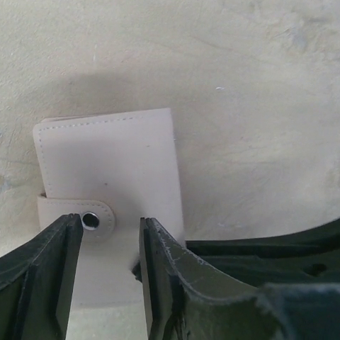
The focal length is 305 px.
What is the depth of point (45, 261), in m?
0.089
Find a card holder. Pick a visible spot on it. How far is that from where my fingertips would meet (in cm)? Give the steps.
Where the fingertips would meet: pixel (108, 222), depth: about 14.8 cm
Card holder: pixel (110, 162), depth: about 15.6 cm
Forward = object depth - fingertip depth = 15.6 - 14.8 = 0.8 cm
Right of the fingertips: about 0.1 cm
Down from the fingertips: about -2.9 cm
Total distance = sqrt(forward^2 + right^2 + down^2) = sqrt(0.8^2 + 0.1^2 + (-2.9)^2) = 3.0 cm
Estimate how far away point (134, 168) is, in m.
0.156
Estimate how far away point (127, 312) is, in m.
0.211
